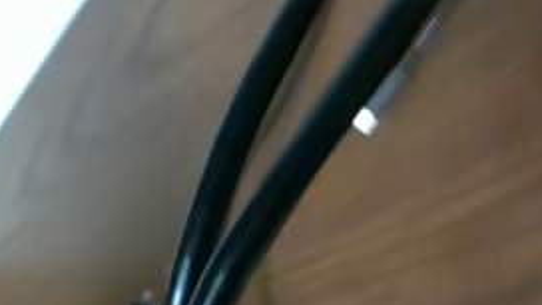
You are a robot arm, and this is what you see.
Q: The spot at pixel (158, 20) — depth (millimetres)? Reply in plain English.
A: About 379 mm from the camera.
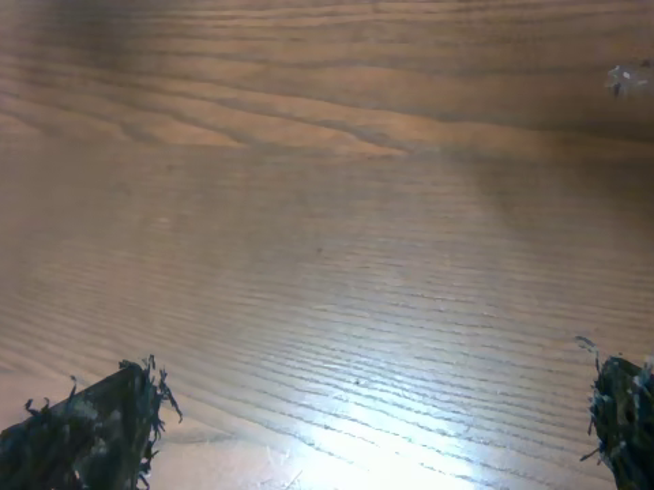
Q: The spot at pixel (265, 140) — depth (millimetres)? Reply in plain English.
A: About 280 mm from the camera.
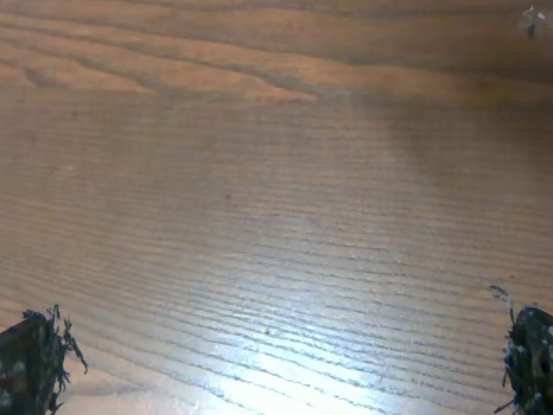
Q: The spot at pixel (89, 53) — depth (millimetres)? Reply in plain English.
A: About 292 mm from the camera.
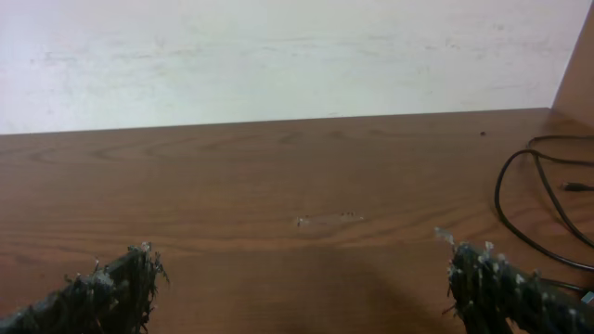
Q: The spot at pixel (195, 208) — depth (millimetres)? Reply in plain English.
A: About 387 mm from the camera.
